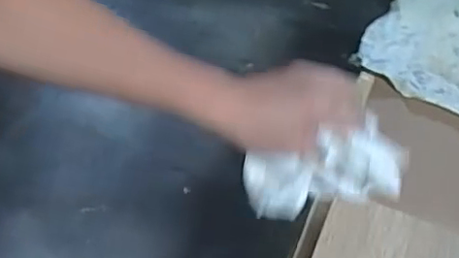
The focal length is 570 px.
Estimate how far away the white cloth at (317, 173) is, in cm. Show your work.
Edges: (247, 197), (402, 151)
True size ≈ 13.5 cm
Size in pixels = √((402 - 247)² + (197 - 151)²) = 162 px
Distance = focal length × true size / size in pixels = 570 × 13.5 / 162 = 47.5 cm
